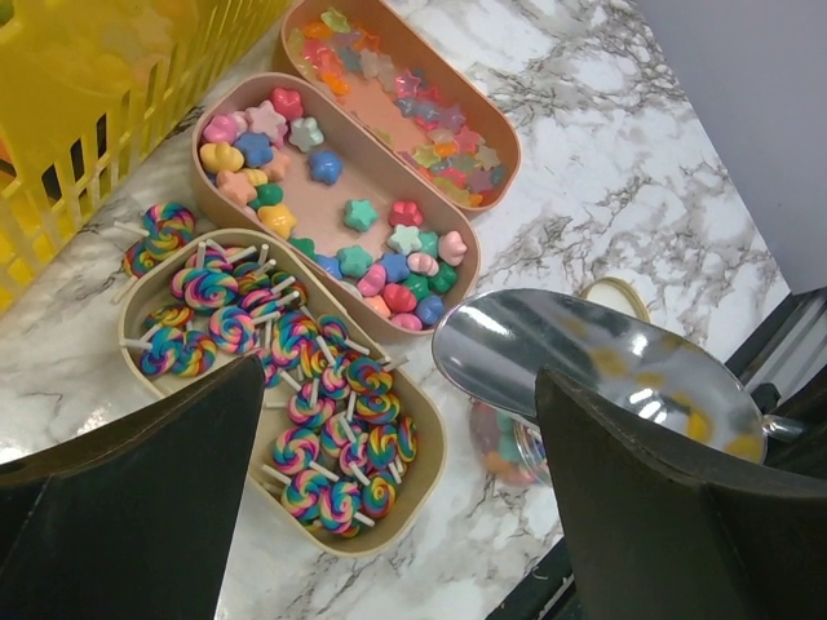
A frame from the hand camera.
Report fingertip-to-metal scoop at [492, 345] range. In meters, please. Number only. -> 0.044
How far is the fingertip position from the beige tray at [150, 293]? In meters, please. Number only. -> 0.177
